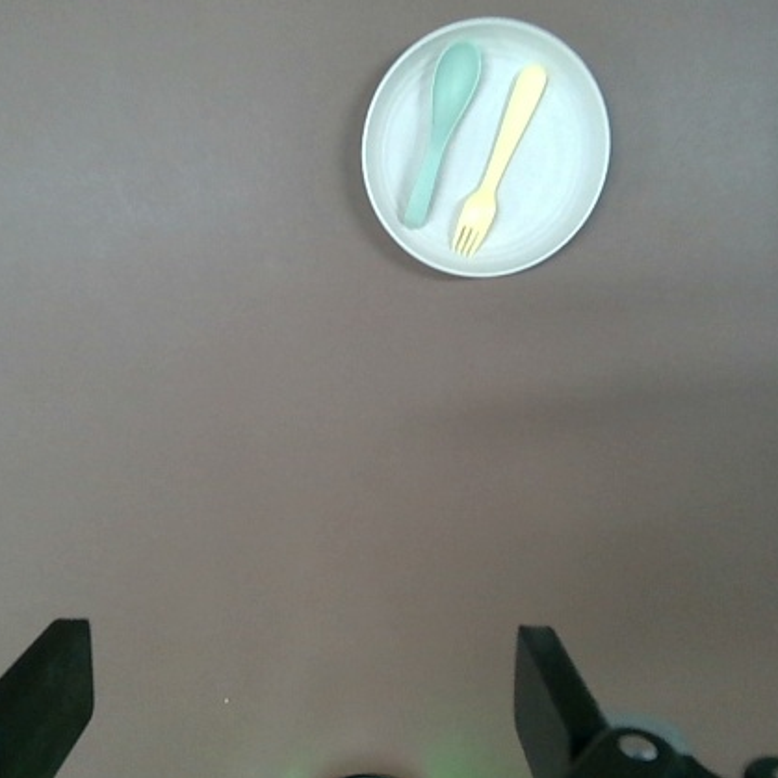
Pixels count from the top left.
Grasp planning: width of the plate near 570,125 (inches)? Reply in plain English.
Width-wise, the plate near 570,125 comes in at 7.9 in.

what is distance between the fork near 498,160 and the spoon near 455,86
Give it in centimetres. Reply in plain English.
Measured in 3D, the distance from the fork near 498,160 to the spoon near 455,86 is 6.9 cm.

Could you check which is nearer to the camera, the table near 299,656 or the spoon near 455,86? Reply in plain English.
Of the spoon near 455,86 and the table near 299,656, the one nearer the lens is the spoon.

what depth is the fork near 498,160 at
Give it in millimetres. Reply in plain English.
The range from the camera to the fork near 498,160 is 595 mm.

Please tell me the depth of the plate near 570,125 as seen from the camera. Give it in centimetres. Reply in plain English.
The z-distance from the camera to the plate near 570,125 is 59.1 cm.

